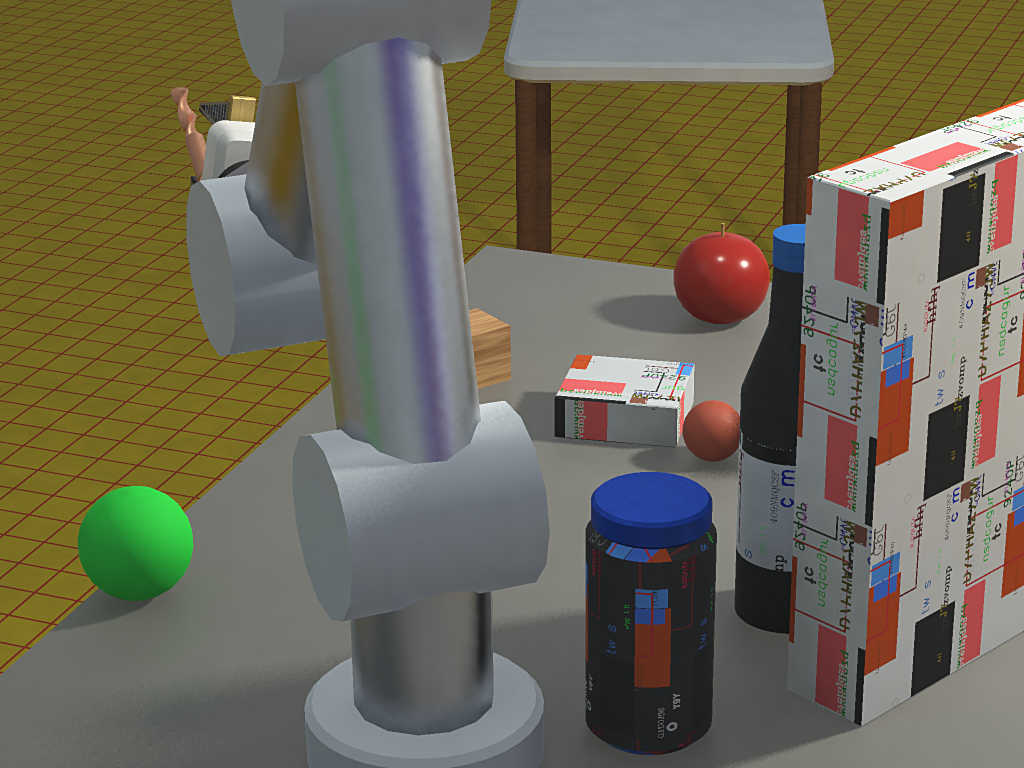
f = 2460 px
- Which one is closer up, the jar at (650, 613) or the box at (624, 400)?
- The jar.
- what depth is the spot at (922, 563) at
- 4.3 feet.
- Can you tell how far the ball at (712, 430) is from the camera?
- 5.2 feet.
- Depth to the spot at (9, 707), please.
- 4.4 feet.
